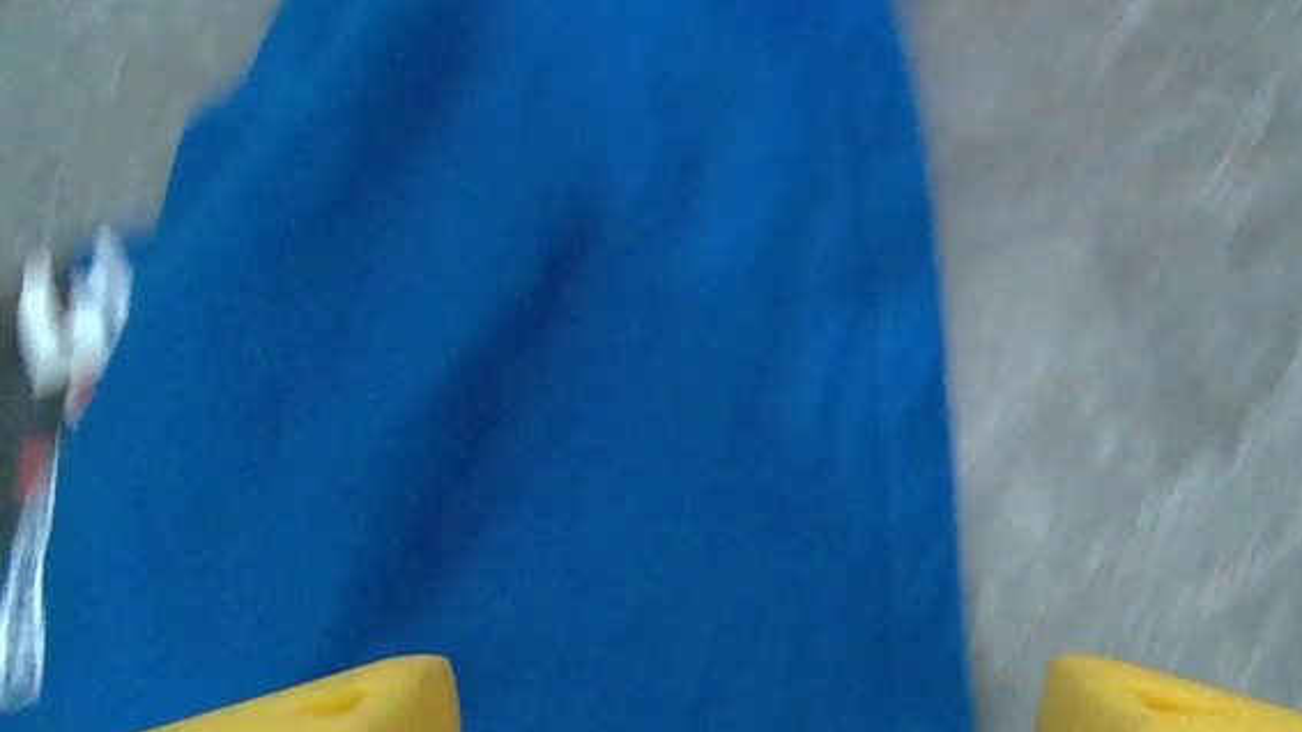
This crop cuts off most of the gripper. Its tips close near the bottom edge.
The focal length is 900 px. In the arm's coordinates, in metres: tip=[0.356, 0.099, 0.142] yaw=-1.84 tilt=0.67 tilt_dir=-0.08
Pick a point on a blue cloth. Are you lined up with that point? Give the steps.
Blue cloth: pixel (530, 360)
Spot straight below the gripper: (826, 608)
Offset right in the picture ~ -0.074 m
Offset up in the picture ~ 0.062 m
Picture right, in the arm's axes = (cos(yaw), sin(yaw)) = (cos(-1.84), sin(-1.84)) = (-0.266, -0.964)
Picture up, in the arm's axes = (-sin(yaw), cos(yaw)) = (0.964, -0.266)
Move = offset right * picture right + offset up * picture up = -0.074 * (-0.266, -0.964) + 0.062 * (0.964, -0.266) = (0.079, 0.055) m
Target = tip + move = (0.356, 0.099) + (0.079, 0.055) = (0.435, 0.154) m
Distance to move = sqrt(0.079**2 + 0.055**2) = 0.096 m
Lined up (within 0.02 m)? 0.096 >= 0.02, so no
